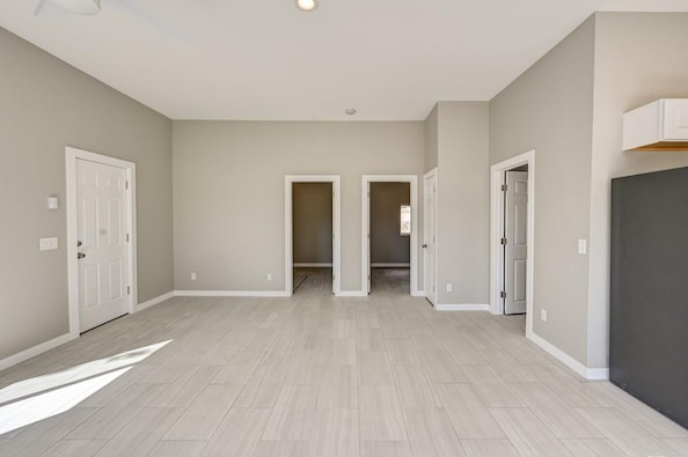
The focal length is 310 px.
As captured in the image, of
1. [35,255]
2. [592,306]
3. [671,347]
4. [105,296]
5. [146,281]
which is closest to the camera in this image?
[671,347]

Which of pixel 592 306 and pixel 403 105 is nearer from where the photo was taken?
pixel 592 306

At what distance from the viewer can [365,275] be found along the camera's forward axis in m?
5.59

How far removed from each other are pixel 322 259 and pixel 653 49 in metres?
8.18

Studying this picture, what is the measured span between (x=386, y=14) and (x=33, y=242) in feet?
12.9

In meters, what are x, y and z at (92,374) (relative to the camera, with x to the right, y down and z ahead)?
(-2.20, 1.28, 2.84)

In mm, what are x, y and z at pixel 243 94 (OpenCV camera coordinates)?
(-1367, -1850, 4343)

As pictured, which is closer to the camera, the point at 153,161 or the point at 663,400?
the point at 663,400

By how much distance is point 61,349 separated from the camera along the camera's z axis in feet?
11.0

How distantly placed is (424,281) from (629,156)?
11.2 ft

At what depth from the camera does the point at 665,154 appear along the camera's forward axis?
2.51 m

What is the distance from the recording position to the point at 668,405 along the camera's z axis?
2.07m

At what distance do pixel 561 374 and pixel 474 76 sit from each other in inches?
130

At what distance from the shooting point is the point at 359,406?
2.29m

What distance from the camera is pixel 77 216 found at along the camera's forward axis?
370 centimetres

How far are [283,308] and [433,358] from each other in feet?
8.38

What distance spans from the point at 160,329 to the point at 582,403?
4.37 meters

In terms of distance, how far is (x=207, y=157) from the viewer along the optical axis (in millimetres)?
5568

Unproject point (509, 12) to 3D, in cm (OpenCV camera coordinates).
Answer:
(136, -177, 252)

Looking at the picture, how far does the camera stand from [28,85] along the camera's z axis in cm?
313

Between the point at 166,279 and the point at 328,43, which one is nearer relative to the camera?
the point at 328,43

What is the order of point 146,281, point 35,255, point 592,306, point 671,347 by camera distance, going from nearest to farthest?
point 671,347, point 592,306, point 35,255, point 146,281

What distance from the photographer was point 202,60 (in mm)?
3412
